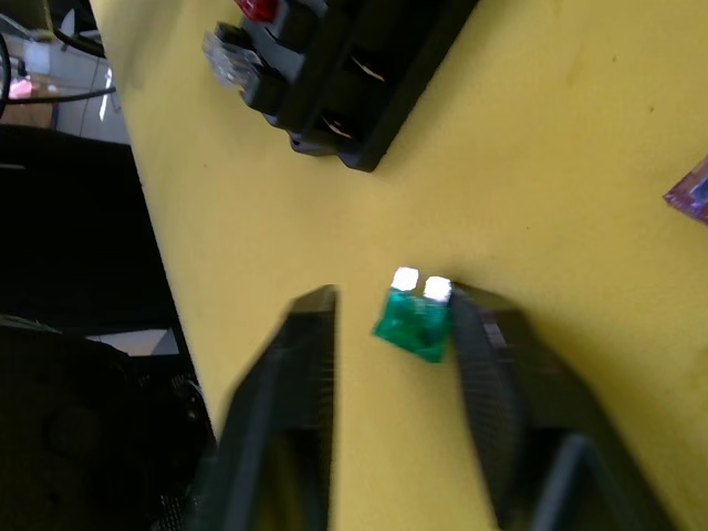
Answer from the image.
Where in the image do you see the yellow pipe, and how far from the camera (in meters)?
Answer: not in this picture
dist the spot at pixel (493, 84) to the spot at pixel (539, 181) (meters)?
Answer: 0.025
